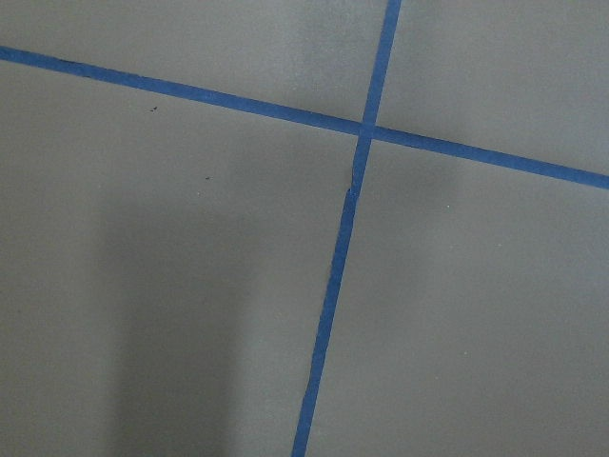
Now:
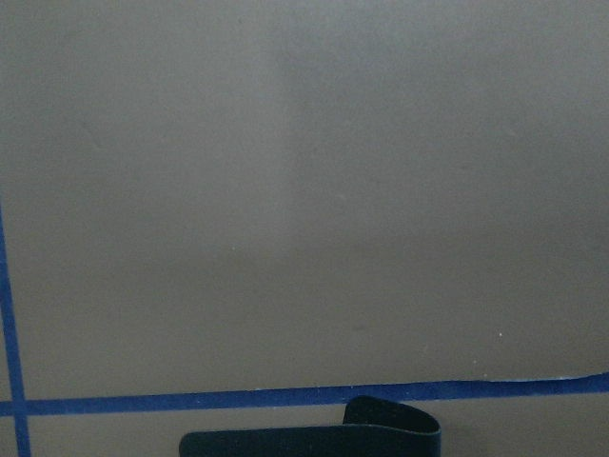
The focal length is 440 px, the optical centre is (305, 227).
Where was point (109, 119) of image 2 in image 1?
out of view
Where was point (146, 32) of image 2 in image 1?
out of view
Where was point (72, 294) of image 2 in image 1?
out of view
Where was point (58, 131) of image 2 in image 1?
out of view
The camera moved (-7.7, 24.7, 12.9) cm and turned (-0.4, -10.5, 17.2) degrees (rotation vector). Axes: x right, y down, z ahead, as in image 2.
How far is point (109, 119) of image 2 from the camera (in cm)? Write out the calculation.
Same point in image 1: out of view, so can't triangulate
Depth by eye ≈ 24.5 cm
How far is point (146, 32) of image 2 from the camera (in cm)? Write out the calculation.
Same point in image 1: out of view, so can't triangulate
Depth by eye ≈ 24.0 cm
